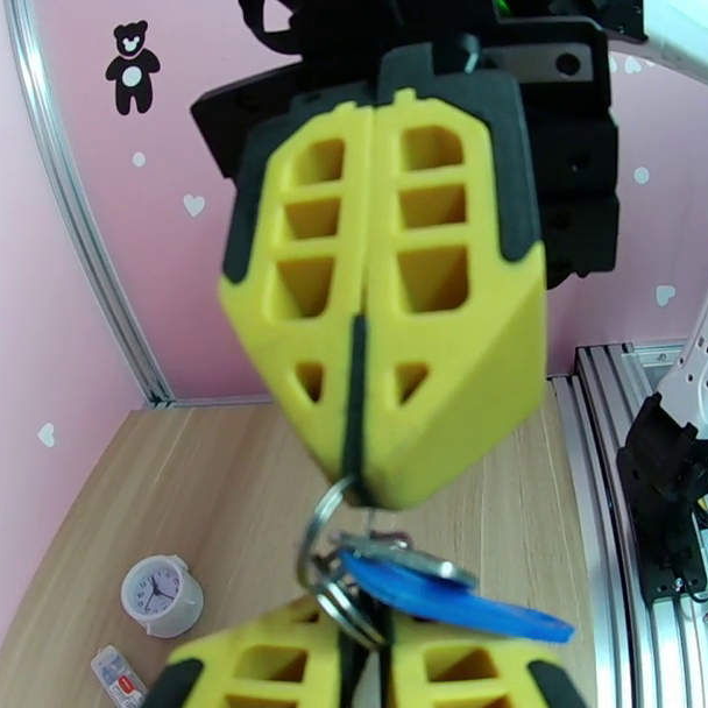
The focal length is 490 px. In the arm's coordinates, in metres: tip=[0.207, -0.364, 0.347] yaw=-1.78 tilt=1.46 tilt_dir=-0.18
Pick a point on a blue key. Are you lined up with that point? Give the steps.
Blue key: at (450, 596)
Going straight down, the gripper lands at: (375, 603)
Offset right in the image ≈ 0.016 m
Offset up in the image ≈ -0.012 m
Image right, in the arm's axes = (cos(yaw), sin(yaw)) = (cos(-1.78), sin(-1.78)) = (-0.208, -0.978)
Image up, in the arm's axes = (-sin(yaw), cos(yaw)) = (0.978, -0.208)
Move = offset right × image right + offset up × image up = 0.016 × (-0.208, -0.978) + (-0.012) × (0.978, -0.208) = (-0.015, -0.013) m
Target = tip + move = (0.207, -0.364) + (-0.015, -0.013) = (0.192, -0.377) m
Length of the move = √((-0.015)² + (-0.013)²) = 0.01985 m
Lined up (within 0.02 m)? 0.01985 < 0.02, so yes
